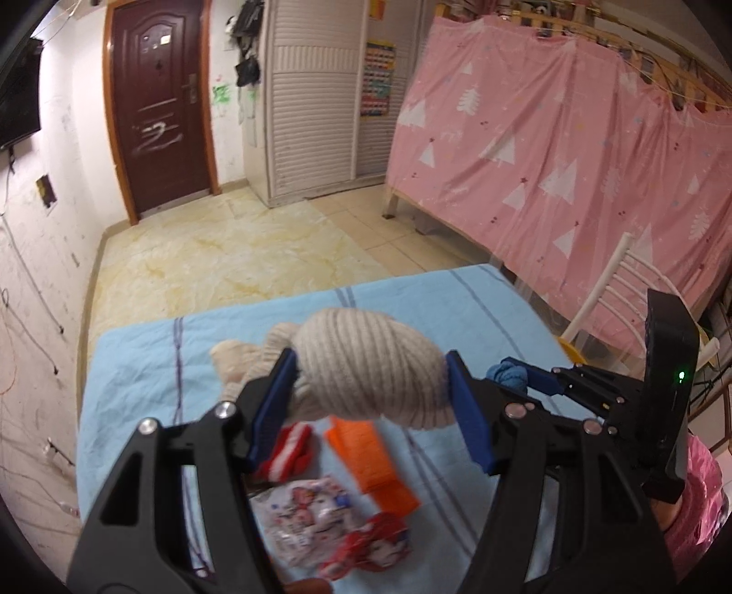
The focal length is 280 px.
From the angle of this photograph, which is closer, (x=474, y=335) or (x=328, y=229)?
(x=474, y=335)

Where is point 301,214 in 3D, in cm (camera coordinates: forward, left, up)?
(198.9, 50.7, 54.3)

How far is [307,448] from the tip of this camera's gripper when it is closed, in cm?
12.2

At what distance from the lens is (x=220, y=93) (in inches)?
64.45

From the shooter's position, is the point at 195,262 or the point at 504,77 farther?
the point at 195,262

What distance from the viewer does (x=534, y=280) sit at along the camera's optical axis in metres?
1.231

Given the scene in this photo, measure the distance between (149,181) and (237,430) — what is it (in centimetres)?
264.3

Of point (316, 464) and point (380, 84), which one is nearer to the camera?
point (316, 464)

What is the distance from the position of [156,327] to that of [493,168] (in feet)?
4.981

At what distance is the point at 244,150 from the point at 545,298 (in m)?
2.448

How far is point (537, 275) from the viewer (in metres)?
1.213

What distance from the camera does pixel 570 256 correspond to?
3.511 feet

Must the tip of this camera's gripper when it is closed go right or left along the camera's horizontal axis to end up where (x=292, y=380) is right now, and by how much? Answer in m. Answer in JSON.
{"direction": "left", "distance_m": 0.028}

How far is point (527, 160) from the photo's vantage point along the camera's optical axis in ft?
3.739

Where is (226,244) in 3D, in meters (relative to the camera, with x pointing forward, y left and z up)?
(1.653, 0.932, 0.286)

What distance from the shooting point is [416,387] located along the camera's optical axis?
0.095 meters

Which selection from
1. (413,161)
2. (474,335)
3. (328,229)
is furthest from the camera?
(328,229)

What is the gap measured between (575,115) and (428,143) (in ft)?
2.916

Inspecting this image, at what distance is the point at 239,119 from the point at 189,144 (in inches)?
18.75

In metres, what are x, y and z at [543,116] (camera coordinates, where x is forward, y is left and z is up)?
(0.988, -0.842, 0.837)

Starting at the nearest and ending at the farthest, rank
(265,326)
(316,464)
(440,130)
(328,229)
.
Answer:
(316,464), (265,326), (440,130), (328,229)

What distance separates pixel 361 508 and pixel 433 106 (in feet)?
5.878

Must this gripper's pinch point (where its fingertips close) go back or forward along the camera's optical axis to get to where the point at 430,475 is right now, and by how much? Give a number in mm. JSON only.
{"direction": "forward", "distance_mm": 62}

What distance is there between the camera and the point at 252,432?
0.066 meters

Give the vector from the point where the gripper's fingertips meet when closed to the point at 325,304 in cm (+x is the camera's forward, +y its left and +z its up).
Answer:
(19.4, 5.1, 1.6)

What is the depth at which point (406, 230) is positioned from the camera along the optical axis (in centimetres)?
194.9

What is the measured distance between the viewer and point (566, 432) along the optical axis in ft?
0.207
